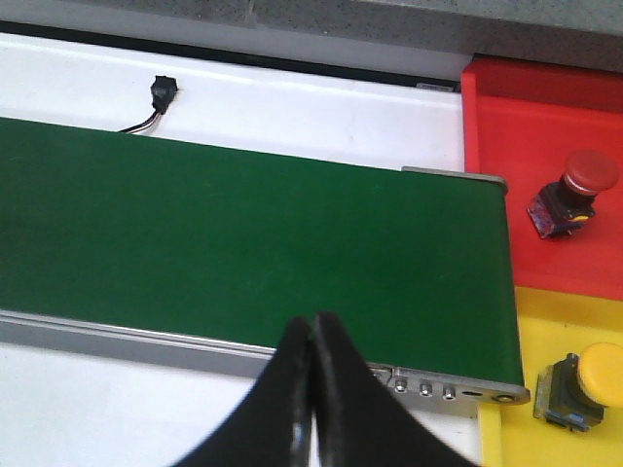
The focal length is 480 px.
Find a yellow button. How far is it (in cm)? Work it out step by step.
Location: (586, 383)
Edge pixels: (600, 342), (600, 403)
Size in the image = 403 - 342 = 61 px
Physical size: about 3.5 cm
Distance = focal length * physical size / size in the image = 480 * 3.5 / 61 = 27.5 cm
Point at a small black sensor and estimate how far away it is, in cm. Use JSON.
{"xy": [161, 90], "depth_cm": 46.8}
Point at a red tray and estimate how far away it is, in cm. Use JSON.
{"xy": [526, 116], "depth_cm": 48.0}
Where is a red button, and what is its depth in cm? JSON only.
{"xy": [572, 192], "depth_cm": 35.7}
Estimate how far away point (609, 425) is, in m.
0.323
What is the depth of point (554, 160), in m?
0.452
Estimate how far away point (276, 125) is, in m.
0.465
